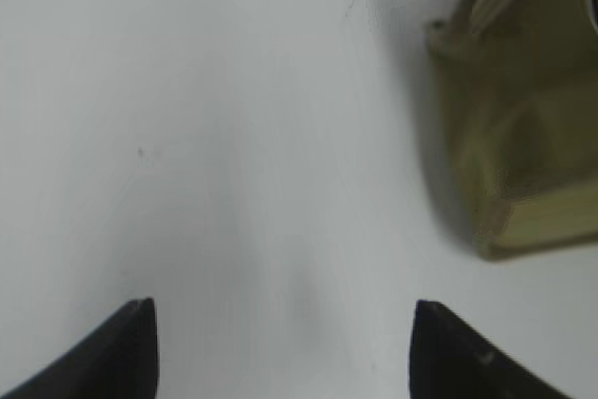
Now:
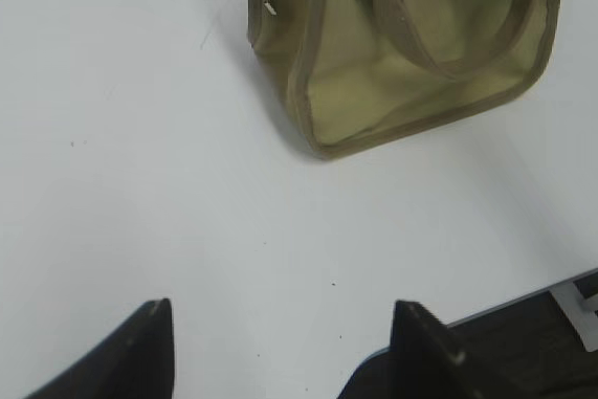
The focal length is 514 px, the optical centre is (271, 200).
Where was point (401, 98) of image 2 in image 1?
out of view
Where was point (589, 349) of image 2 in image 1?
out of view
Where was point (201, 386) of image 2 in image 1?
out of view
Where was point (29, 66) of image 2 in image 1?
[120, 33]
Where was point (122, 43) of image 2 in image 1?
[251, 14]
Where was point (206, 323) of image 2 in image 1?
out of view
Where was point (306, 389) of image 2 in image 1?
out of view
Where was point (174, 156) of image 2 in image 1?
[294, 231]
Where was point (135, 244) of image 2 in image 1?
[222, 362]
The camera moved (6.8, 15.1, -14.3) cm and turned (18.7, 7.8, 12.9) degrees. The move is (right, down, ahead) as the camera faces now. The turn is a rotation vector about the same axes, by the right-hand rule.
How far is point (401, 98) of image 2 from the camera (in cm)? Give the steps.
Match in image 1: out of view, so can't triangulate
Depth ≈ 41.1 cm
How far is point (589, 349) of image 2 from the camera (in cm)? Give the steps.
Match in image 1: out of view, so can't triangulate
Depth ≈ 92.4 cm
